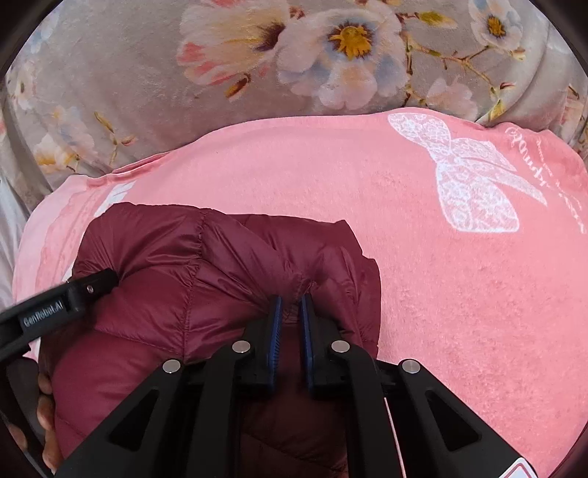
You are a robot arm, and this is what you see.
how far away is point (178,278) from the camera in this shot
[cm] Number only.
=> 9.8
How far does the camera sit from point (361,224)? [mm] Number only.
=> 190
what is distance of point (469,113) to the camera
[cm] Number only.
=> 28.9
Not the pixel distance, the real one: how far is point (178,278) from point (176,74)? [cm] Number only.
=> 33.5
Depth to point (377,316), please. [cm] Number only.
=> 11.9
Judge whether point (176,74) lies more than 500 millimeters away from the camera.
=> Nope
